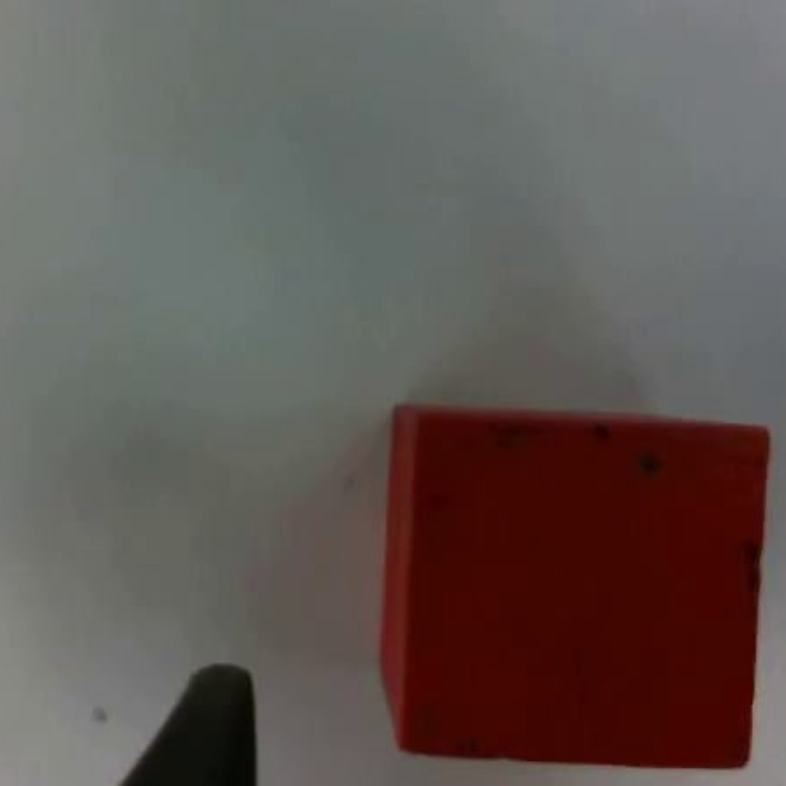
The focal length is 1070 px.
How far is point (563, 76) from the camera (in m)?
0.20
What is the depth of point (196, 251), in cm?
20.0
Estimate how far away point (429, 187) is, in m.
0.20
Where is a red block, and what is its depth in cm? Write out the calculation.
Location: (573, 591)
Opposite edges: (565, 760), (582, 417)
Apparent size = √((582 − 565)² + (760 − 417)²) = 343 px
Physical size ≈ 4.9 cm
Depth = focal length × physical size ÷ apparent size = 1070 × 4.9 ÷ 343 = 15.3 cm
